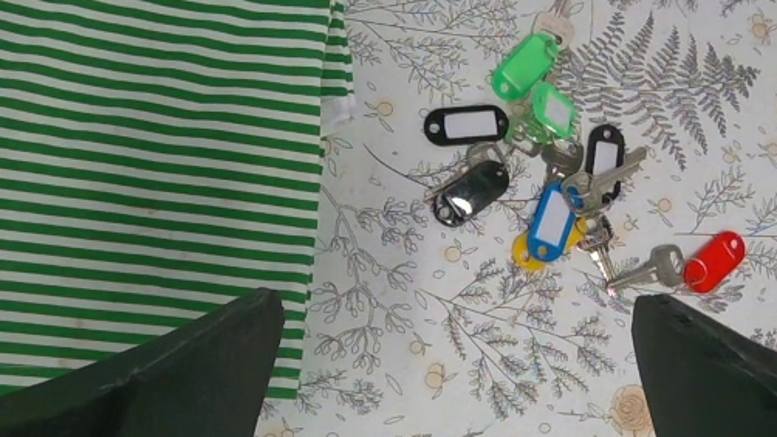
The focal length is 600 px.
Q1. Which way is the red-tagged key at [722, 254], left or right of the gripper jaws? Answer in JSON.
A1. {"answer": "right"}

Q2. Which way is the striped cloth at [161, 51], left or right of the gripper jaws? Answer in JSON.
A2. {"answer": "left"}

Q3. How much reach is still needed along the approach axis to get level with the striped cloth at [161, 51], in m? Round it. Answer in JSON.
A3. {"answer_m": 0.18}

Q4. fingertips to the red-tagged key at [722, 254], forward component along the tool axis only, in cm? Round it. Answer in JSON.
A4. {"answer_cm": 14}

